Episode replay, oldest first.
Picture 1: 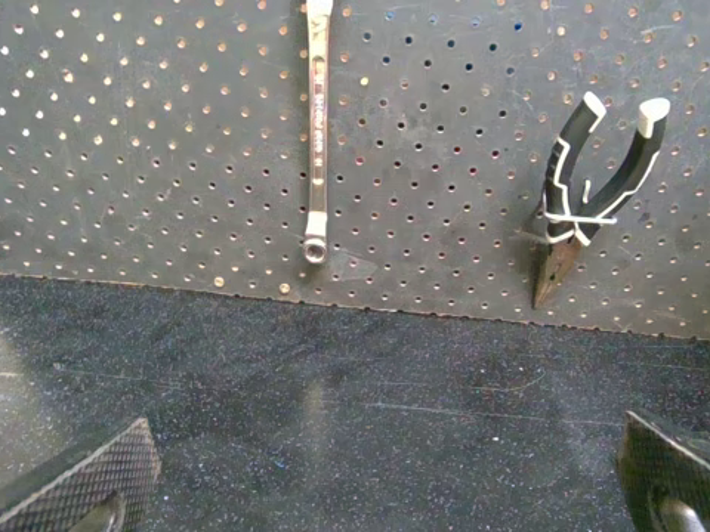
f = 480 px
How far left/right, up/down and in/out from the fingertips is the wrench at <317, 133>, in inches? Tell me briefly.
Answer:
2.1 inches to the left, 0.5 inches up and 9.8 inches forward.
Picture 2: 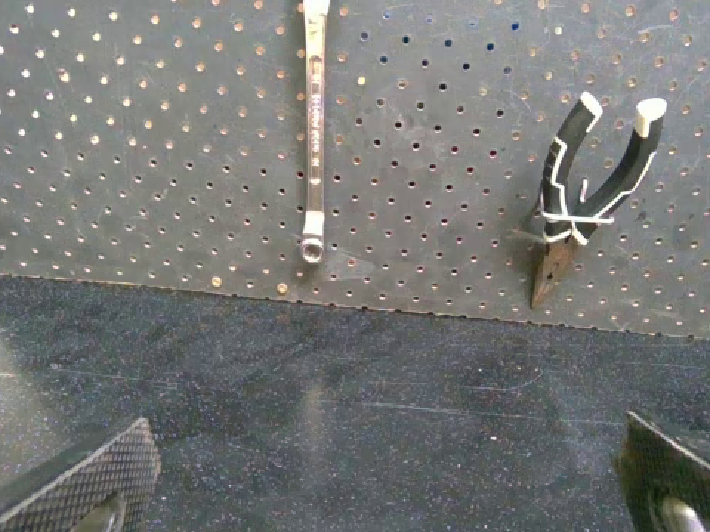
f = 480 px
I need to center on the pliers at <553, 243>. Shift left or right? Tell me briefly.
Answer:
Right, as far as I can tell.
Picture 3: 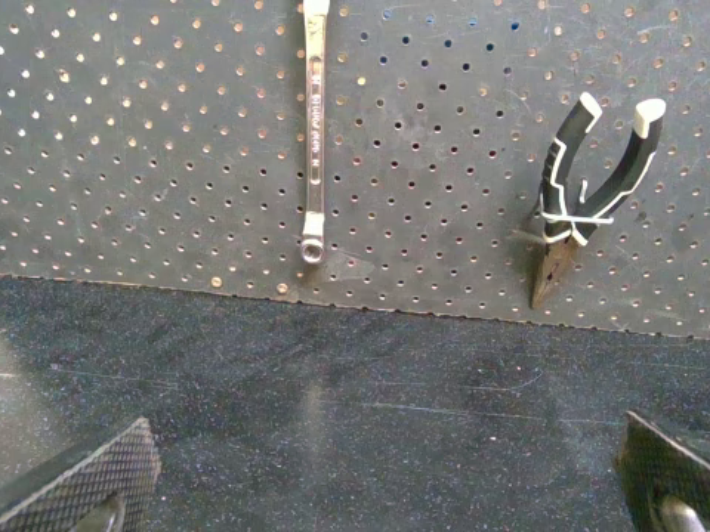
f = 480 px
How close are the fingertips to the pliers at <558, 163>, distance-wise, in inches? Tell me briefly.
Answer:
approx 9.3 inches
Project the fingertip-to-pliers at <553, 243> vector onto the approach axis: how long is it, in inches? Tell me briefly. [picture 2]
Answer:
Close to 9.1 inches.
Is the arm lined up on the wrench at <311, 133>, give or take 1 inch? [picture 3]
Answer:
No.
